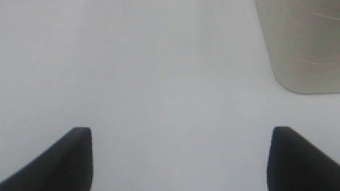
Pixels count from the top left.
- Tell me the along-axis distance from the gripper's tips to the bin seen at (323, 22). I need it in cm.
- About 20.1 centimeters.
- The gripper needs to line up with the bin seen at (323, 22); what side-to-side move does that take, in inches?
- 5.1 inches to the right.
